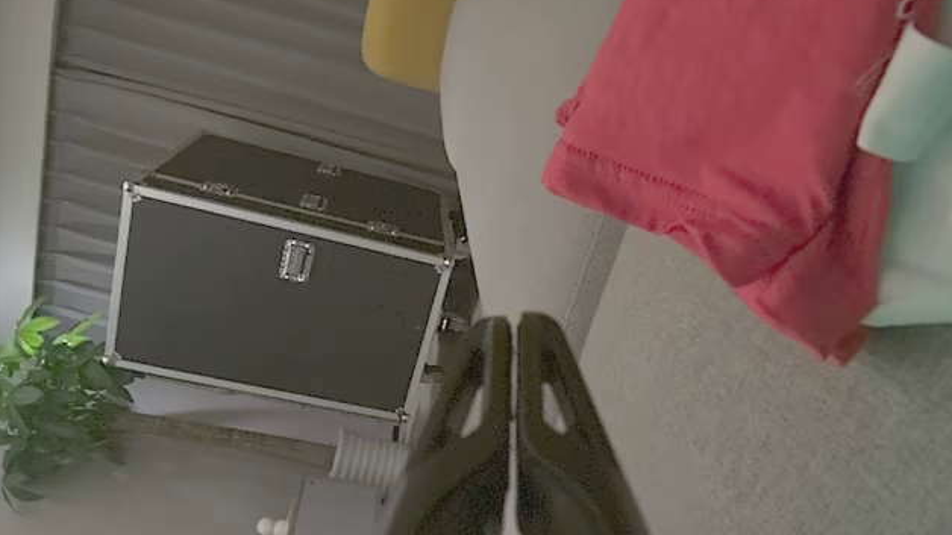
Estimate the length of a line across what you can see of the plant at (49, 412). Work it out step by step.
Physical size: about 62.5 cm
Endpoints: (10, 338), (75, 461)
Size in the image = sqrt((75 - 10)^2 + (461 - 338)^2) = 139 px
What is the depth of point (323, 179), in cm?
321.2
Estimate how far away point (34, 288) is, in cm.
379.1
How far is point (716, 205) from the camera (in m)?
0.20
